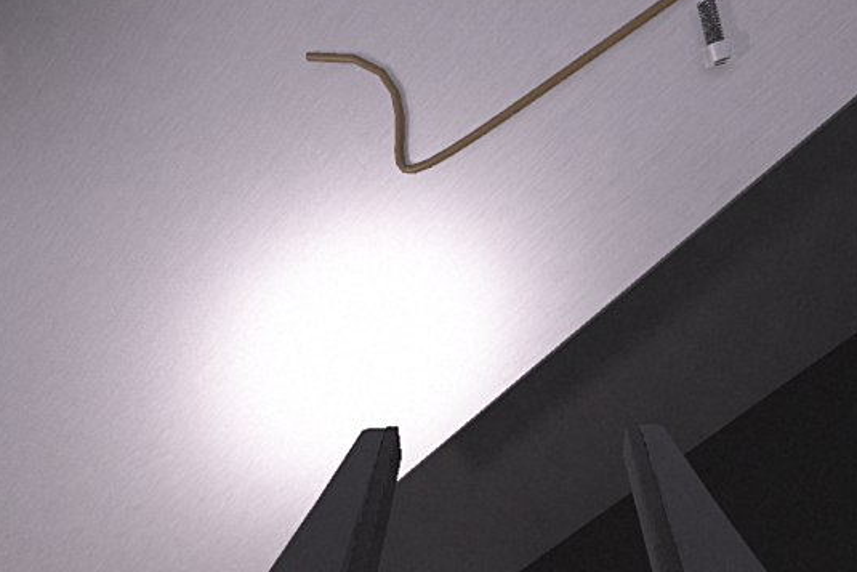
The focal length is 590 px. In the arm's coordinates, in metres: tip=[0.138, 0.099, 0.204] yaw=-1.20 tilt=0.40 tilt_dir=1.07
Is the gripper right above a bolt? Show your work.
Bolt: pixel (713, 36)
Spot straight below the gripper: (627, 247)
Error right in the image ~ 0.043 m
Error up in the image ~ 0.112 m
Image right, in the arm's axes = (cos(yaw), sin(yaw)) = (cos(-1.20), sin(-1.20)) = (0.362, -0.932)
Image up, in the arm's axes = (-sin(yaw), cos(yaw)) = (0.932, 0.362)
Move = error right * image right + error up * image up = 0.043 * (0.362, -0.932) + 0.112 * (0.932, 0.362) = (0.120, 0.000) m
New position = tip + move = (0.138, 0.099) + (0.120, 0.000) = (0.258, 0.099) m
Distance to move = sqrt(0.120**2 + 0.000**2) = 0.120 m
Lined up (within 0.02 m)? 0.120 >= 0.02, so no
